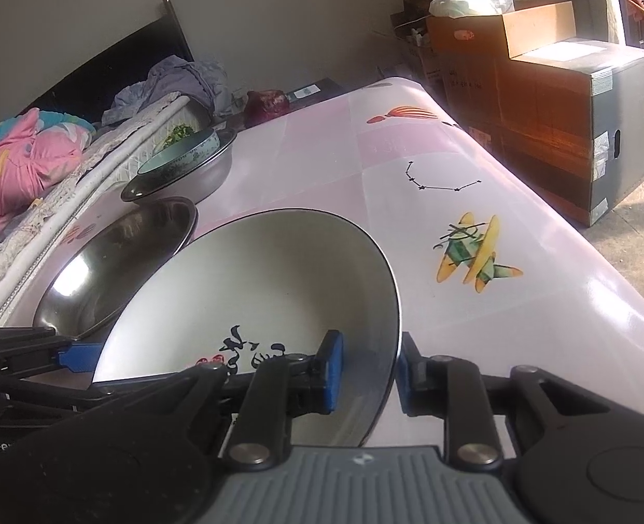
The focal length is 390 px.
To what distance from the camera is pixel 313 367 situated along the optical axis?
0.102 meters

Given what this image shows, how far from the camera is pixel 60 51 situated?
65.04 inches

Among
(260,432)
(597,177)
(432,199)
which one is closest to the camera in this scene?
(260,432)

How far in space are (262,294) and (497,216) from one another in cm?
16.2

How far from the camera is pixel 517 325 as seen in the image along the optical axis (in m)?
0.172

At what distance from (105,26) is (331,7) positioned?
1.277m

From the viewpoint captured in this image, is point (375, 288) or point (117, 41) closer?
point (375, 288)

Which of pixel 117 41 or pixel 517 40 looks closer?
pixel 517 40

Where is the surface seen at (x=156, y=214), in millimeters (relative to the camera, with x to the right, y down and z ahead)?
(-173, -47, 376)

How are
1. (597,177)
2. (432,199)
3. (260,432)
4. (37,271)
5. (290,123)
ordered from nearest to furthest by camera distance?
(260,432) → (432,199) → (290,123) → (37,271) → (597,177)

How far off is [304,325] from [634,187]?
3.803 feet

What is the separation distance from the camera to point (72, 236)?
57.7cm

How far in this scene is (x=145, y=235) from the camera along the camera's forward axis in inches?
15.04

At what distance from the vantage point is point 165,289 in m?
0.220

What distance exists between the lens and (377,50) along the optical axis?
1.796 meters

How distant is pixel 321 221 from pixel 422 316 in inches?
2.87

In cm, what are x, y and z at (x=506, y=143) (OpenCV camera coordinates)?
(52.2, -34.0, 97.9)

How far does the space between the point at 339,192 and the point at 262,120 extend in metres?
0.454

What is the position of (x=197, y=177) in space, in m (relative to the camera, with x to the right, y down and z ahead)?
(-0.143, -0.094, 0.417)

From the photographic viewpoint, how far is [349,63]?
184.2 cm

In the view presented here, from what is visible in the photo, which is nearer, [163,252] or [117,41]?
[163,252]

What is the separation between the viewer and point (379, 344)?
5.49 inches

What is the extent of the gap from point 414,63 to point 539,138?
1017 millimetres
